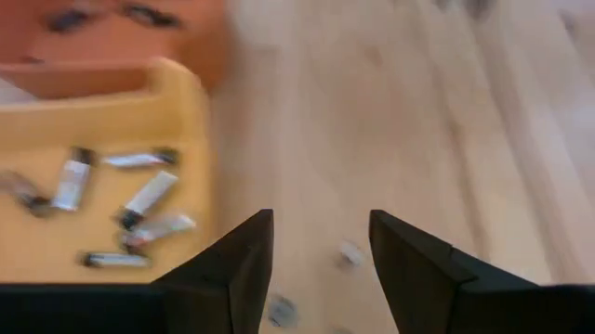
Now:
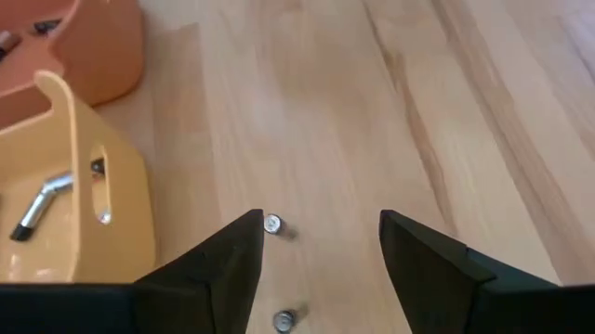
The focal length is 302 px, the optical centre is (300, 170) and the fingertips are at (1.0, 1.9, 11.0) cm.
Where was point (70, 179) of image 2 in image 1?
[151, 157]
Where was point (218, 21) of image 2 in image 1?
[298, 49]
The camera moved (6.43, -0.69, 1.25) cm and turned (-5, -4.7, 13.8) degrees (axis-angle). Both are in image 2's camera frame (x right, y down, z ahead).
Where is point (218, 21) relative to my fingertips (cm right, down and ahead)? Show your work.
In image 1: (298, 49)
Lens distortion: small
Without the rotation = (298, 49) rotated by (5, 4.7, -13.8) degrees = (290, 19)
Disparity in x = 290 - 218 = 72 px
Pixels from centre = 290 - 300 = -10 px
Depth = (focal length * move right - pixels from centre * move ahead) / disparity = (302 * 6.43 - (-10) * 1.25) / 72 = (1941.86 - (-12.5)) / 72 = 1954.36 / 72 = 27.1 cm
Right of the camera = (x - centre x) * depth / focal length = (218 - 300) * 27.1 / 302 = -7.4 cm
Down from the camera = (y - centre y) * depth / focal length = (21 - 170) * 27.1 / 302 = -13.4 cm
Offset = (right, down, depth) - fingertips = (-7.4, -13.4, 27.1) - (1.0, 1.9, 11.0) = (-8.4, -15.3, 16.1) cm
Between the fingers? no
